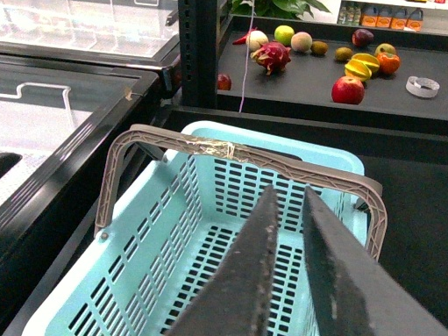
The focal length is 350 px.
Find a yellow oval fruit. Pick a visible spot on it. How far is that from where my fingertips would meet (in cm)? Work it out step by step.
Where the fingertips would meet: at (287, 193), depth ≈ 10.2 cm
Yellow oval fruit: at (354, 68), depth ≈ 122.8 cm
Ahead = object depth − fingertip depth = 122.8 − 10.2 = 112.6 cm
Right of the fingertips ≈ 34.9 cm
Down from the fingertips ≈ -23.4 cm
Distance = √(ahead² + right² + down²) = √(112.6² + 34.9² + (-23.4)²) = 120.2 cm
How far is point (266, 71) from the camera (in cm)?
124.2
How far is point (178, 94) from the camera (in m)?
0.90
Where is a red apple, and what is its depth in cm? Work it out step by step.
Position in the image: (349, 90)
Edge pixels: (331, 90), (364, 90)
Apparent size = 364 − 331 = 33 px
Actual size ≈ 9.6 cm
Distance from the camera = focal length × actual size ÷ apparent size = 350 × 9.6 ÷ 33 = 101.8 cm
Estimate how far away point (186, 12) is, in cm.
75.0
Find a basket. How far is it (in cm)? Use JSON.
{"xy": [156, 250], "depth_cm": 48.7}
